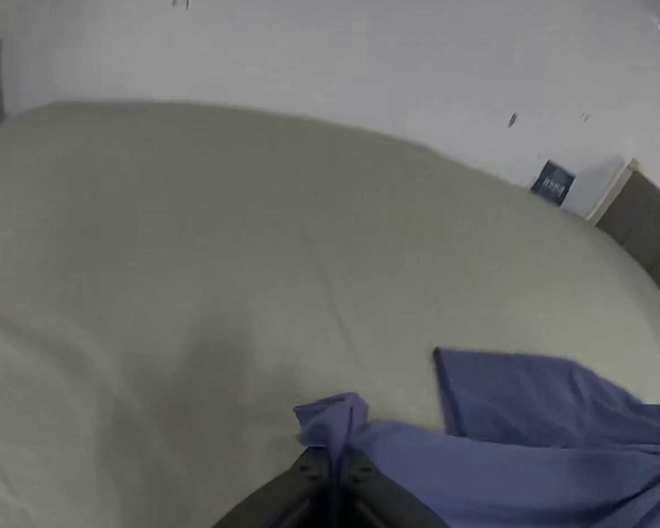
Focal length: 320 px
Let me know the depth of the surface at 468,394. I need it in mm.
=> 248 mm
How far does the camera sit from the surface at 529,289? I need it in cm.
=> 43.2 cm
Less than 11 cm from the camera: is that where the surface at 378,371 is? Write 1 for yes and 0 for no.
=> 0
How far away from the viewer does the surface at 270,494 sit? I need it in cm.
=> 6.9 cm
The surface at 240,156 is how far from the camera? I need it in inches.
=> 19.6 in
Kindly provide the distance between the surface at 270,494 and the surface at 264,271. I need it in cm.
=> 24.6 cm
